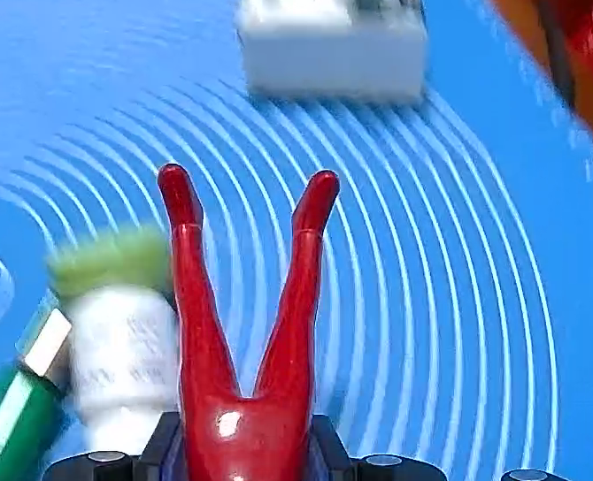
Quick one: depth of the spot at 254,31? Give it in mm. 303
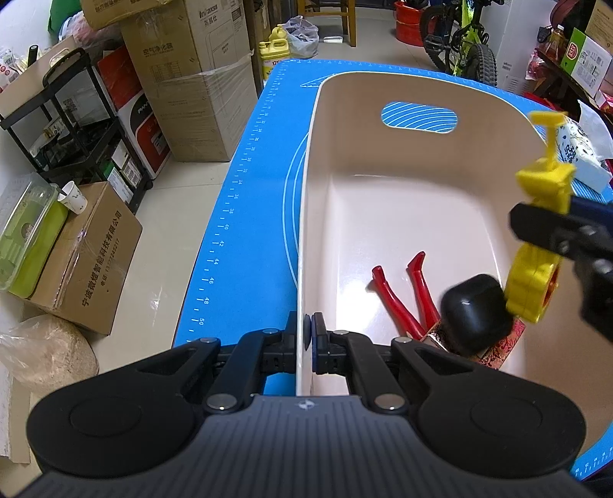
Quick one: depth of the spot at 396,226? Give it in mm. 266
